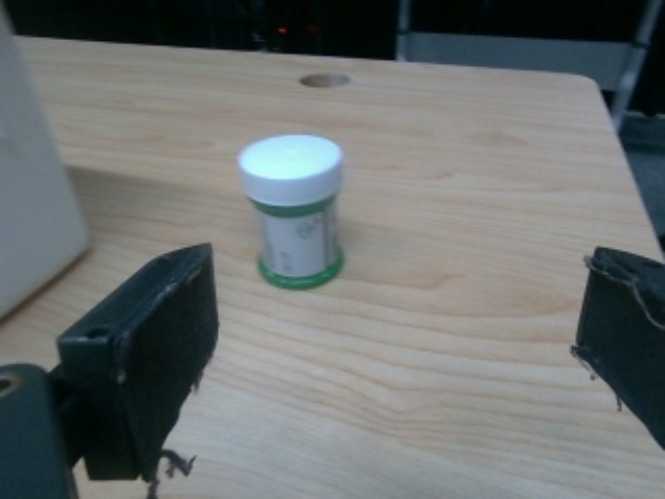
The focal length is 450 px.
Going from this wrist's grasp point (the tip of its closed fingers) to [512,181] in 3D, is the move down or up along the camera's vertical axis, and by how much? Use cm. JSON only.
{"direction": "up", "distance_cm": 4.8}

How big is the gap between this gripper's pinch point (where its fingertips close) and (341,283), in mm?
91

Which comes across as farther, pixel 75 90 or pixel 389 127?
pixel 75 90

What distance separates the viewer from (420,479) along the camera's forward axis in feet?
0.427

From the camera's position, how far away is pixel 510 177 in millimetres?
275

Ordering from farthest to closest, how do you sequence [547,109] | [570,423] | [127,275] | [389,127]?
[547,109]
[389,127]
[127,275]
[570,423]

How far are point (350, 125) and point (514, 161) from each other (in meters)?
0.124

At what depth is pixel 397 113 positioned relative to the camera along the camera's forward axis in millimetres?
365

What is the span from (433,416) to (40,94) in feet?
1.502

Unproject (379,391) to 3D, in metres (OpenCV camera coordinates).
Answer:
(0.016, 0.049, 0.155)

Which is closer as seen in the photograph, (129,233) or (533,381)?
(533,381)

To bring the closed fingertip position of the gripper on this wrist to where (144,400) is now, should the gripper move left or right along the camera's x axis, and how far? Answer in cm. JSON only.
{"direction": "left", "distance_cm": 4.1}

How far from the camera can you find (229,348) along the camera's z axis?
17.4 cm

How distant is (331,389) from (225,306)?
62 mm

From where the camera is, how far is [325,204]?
0.588ft

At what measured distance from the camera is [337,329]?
0.589 feet

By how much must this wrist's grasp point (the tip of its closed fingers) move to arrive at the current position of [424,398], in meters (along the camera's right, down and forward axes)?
(0.018, 0.044, 0.040)

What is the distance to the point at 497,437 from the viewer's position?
14.0 centimetres

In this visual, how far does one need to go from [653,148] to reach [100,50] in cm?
187.4

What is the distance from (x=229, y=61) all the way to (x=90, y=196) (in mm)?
299

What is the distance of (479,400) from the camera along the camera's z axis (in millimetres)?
151

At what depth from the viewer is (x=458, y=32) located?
1446 mm

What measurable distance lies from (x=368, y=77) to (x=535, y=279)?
1.025 feet

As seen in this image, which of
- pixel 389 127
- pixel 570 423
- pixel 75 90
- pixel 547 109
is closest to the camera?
pixel 570 423

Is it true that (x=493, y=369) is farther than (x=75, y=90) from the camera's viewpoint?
No

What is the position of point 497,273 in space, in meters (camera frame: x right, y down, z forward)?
(0.075, 0.011, 0.203)

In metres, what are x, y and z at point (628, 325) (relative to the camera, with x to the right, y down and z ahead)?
(0.052, 0.013, 0.076)
